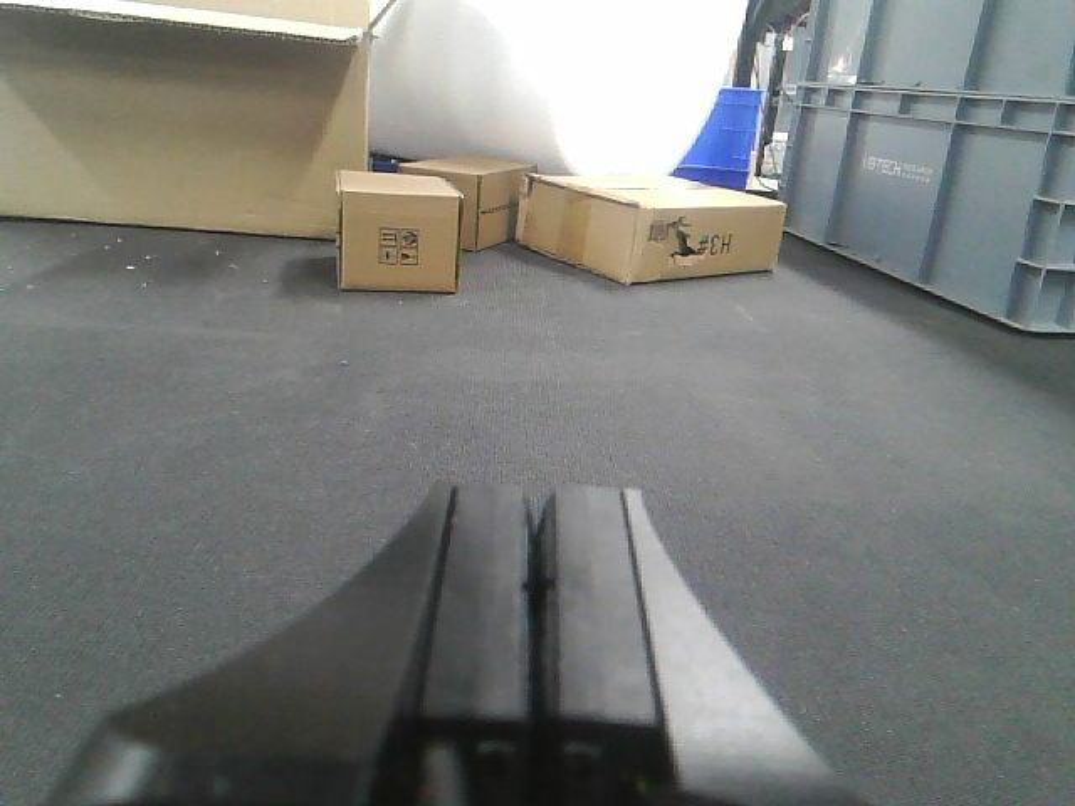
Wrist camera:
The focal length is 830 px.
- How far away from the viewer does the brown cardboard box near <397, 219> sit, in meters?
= 0.767
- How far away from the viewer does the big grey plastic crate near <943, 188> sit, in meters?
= 0.926
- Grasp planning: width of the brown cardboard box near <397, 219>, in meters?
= 0.108
